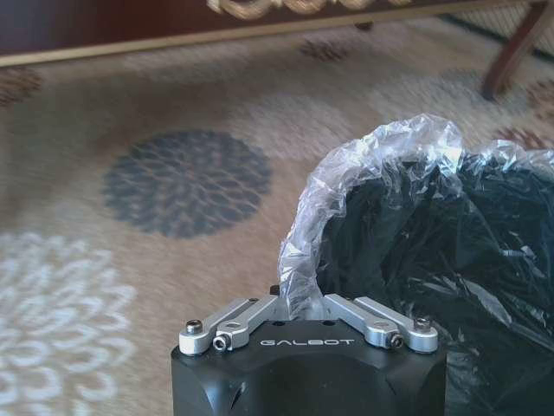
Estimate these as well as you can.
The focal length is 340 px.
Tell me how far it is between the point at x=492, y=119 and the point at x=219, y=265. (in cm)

97.5 centimetres

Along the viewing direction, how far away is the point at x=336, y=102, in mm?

1064 millimetres

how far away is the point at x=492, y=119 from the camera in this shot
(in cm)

106.2 centimetres

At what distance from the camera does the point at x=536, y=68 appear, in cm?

138.0 centimetres

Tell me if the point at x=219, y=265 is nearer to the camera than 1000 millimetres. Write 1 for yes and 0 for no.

1

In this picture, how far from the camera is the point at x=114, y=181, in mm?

754 millimetres

